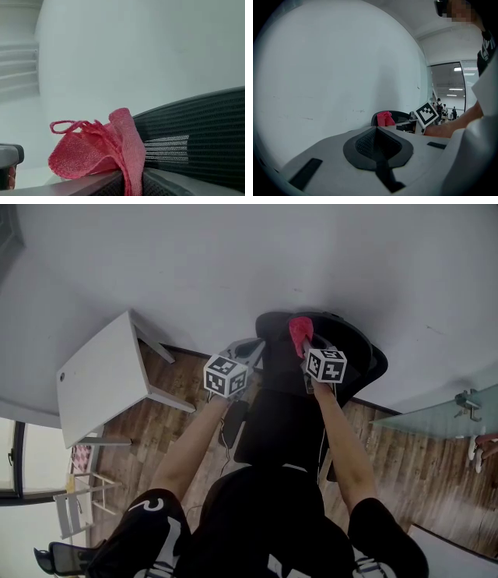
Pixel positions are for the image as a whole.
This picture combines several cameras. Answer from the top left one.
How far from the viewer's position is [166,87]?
0.20 m

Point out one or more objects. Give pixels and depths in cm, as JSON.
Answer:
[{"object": "cloth", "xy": [95, 149], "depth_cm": 10.4}]

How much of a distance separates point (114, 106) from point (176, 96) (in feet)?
0.60

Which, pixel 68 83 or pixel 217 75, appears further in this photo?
pixel 68 83

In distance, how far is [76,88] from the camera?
0.49 m

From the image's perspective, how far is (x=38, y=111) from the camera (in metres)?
1.28

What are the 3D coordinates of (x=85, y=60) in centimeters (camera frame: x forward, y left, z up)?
(40.4, 13.7, 14.2)

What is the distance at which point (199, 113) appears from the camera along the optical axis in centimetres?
7.7

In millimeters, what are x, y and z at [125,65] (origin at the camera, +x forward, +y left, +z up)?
(274, -6, 82)

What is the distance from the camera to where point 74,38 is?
457mm

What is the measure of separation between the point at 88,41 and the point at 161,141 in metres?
0.41

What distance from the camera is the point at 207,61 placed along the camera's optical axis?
147 mm

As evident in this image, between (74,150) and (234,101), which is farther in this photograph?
(74,150)

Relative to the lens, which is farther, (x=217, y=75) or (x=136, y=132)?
(x=217, y=75)

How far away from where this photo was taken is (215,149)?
0.202 ft

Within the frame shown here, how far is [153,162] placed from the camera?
0.329 feet

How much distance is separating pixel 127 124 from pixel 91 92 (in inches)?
12.71

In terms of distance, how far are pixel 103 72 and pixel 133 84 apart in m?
0.12
